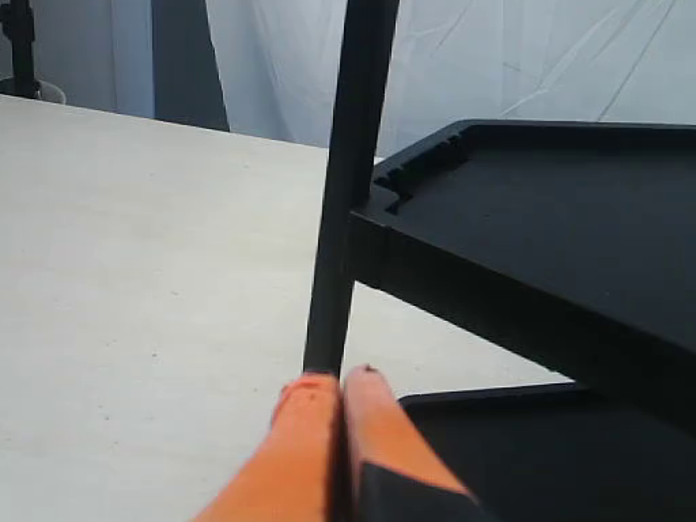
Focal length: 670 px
Input: how far away is the point near <16, 16> from the camera in this shot
Answer in cm.
Output: 73.0 cm.
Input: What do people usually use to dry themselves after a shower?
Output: A towel.
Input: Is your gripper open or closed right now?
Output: My gripper looks closed, with its fingers together.
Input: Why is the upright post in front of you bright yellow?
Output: It isn't yellow; it's black.
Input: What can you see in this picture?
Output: My orange gripper fingers are in front of a black rack with tray-like shelves and an upright post, standing by a pale, flat surface with whitish sheeting behind it.
